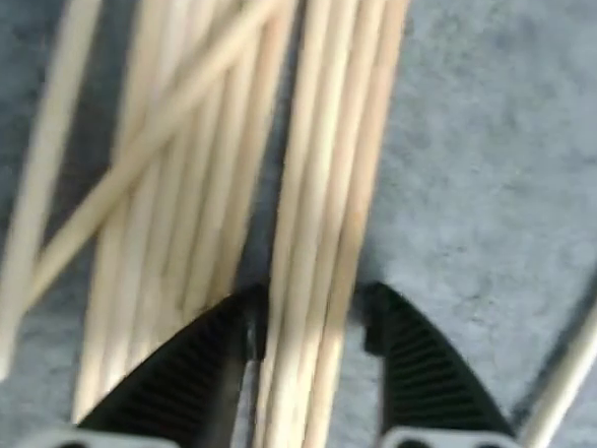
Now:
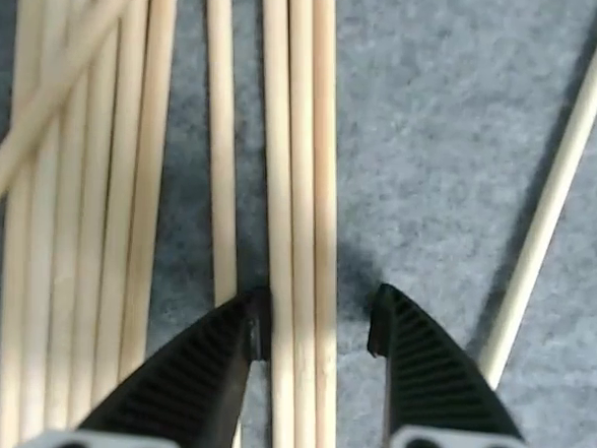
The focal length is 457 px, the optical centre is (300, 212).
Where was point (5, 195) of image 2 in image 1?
[103, 229]
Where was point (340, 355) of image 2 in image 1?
hidden
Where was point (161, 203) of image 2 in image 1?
[249, 245]
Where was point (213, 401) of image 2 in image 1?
on the gripper
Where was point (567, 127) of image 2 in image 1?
out of view
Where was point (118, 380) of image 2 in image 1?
hidden
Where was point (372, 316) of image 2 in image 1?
on the gripper
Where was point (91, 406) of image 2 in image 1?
hidden
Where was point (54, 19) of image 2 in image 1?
[160, 60]
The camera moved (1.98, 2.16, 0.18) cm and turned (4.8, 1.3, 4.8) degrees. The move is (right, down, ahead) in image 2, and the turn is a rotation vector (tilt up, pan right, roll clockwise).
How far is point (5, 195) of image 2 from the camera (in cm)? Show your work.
Same point in image 1: (103, 229)
Lens distortion: small
With the camera's turn undone = (103, 229) rotated by (-4.8, -1.3, -4.8) degrees = (93, 285)
Disparity in y = 285 − 195 = 90 px
Pixels from centre = 285 − 212 = 73 px
Depth = (focal length × move down − pixels from centre × move ahead) / disparity = (457 × 2.16 − 73 × 0.18) / 90 = (987.12 − 13.14) / 90 = 973.98 / 90 = 10.8 cm
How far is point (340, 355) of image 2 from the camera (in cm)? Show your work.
Same point in image 1: hidden, so can't triangulate
Depth ≈ 12.2 cm
